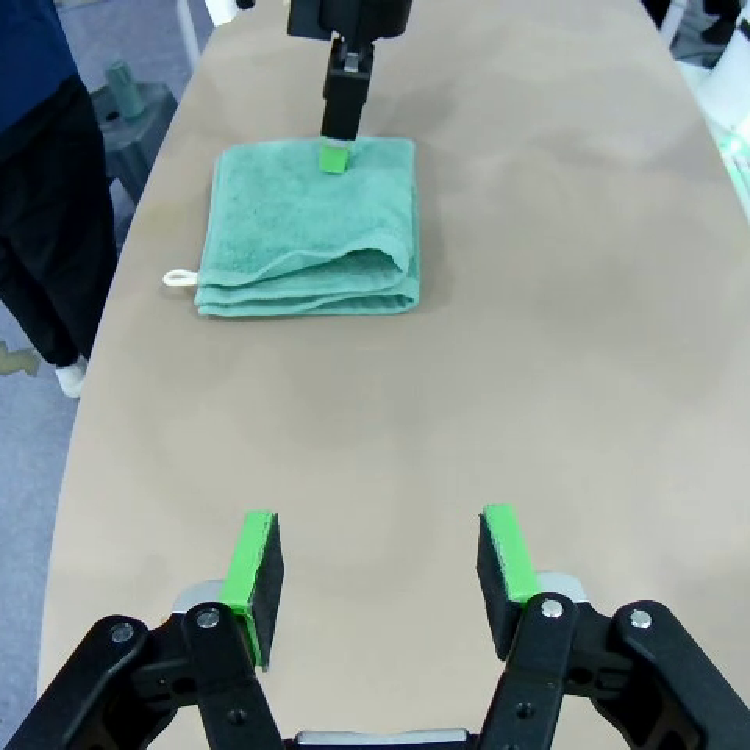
depth at the towel near 307,241: 17.0 in
estimated width of the towel near 307,241: 6.7 in
